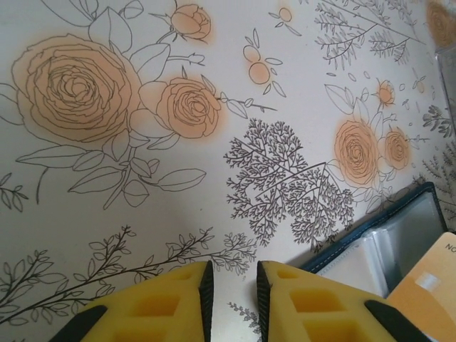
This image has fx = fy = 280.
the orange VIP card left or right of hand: right
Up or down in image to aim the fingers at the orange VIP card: down
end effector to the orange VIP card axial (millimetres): 33
